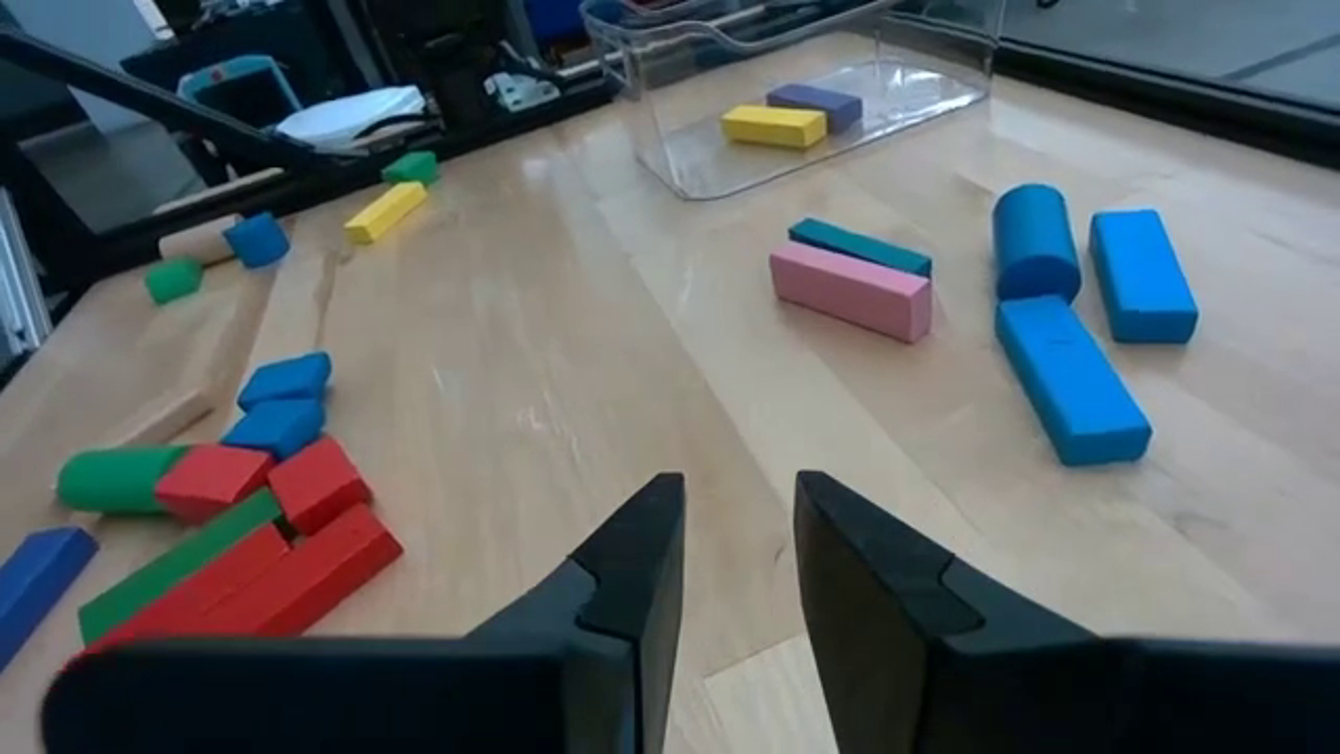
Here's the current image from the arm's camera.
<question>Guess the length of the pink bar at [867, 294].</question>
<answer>76 millimetres</answer>
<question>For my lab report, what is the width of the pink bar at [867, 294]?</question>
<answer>26 millimetres</answer>
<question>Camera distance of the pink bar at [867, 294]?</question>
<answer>284 millimetres</answer>
